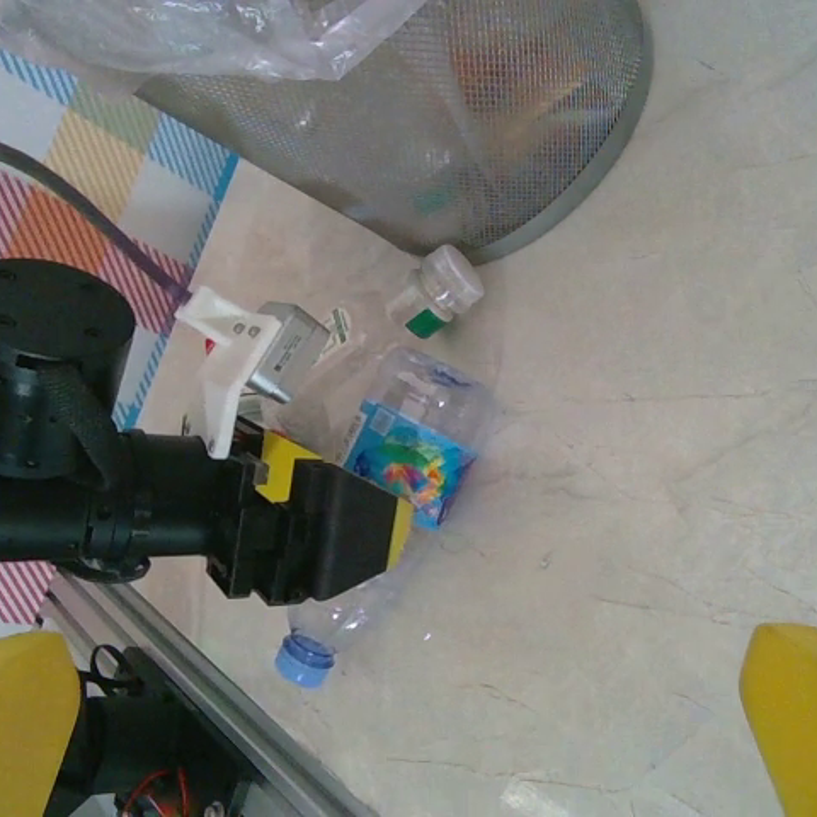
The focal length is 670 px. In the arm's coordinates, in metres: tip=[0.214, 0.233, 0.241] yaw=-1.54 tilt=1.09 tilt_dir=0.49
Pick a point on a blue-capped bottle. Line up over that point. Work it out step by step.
Blue-capped bottle: at (322, 639)
Going straight down, the gripper lands at: (800, 707)
Error right in the image ≈ -0.242 m
Error up in the image ≈ 0.045 m
Image right, in the arm's axes = (cos(yaw), sin(yaw)) = (cos(-1.54), sin(-1.54)) = (0.031, -1.000)
Image up, in the arm's axes = (-sin(yaw), cos(yaw)) = (1.000, 0.031)
Move = error right × image right + error up × image up = -0.242 × (0.031, -1.000) + 0.045 × (1.000, 0.031) = (0.037, 0.243) m
Goal = tip + move = (0.214, 0.233) + (0.037, 0.243) = (0.251, 0.476) m
Distance to move = √(0.037² + 0.243²) = 0.246 m
Lined up already (within 0.02 m)? 0.246 ≥ 0.02, so no
